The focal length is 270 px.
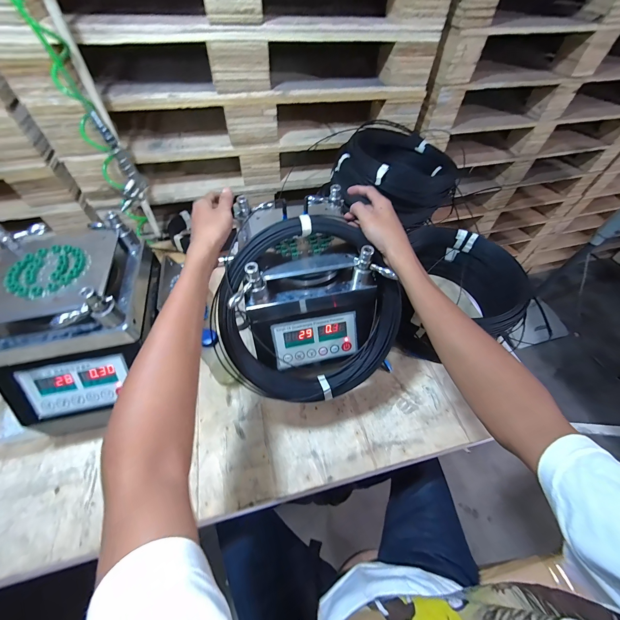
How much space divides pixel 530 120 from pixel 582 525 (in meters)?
1.317

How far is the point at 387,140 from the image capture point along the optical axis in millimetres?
858

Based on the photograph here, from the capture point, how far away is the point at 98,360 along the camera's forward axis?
43.9cm

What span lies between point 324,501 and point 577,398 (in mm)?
1431

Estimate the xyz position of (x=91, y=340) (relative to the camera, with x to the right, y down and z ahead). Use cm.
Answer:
(-32.7, 4.6, 40.9)

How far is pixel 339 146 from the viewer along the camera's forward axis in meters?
0.838

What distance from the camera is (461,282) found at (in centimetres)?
75.3

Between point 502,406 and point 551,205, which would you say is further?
point 551,205

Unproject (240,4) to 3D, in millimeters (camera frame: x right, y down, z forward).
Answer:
(-153, -673, 601)

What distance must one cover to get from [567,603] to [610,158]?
180.4 cm

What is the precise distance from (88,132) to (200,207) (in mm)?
504

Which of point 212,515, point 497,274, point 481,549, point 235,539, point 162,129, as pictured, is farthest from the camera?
point 481,549

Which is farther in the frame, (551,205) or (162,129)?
(551,205)

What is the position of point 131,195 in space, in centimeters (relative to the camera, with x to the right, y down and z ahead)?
(-41.8, -26.8, 63.7)

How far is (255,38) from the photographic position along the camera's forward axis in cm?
64.8

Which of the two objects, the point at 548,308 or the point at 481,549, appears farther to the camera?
the point at 548,308

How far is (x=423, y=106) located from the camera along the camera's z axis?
890 mm

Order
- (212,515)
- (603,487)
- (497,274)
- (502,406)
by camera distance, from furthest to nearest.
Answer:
(497,274) → (212,515) → (502,406) → (603,487)

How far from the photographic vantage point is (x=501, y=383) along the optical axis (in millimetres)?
326

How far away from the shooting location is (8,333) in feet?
1.310

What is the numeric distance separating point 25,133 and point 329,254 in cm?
87.2

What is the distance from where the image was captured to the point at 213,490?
1.600ft

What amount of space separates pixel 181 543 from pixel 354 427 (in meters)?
0.418
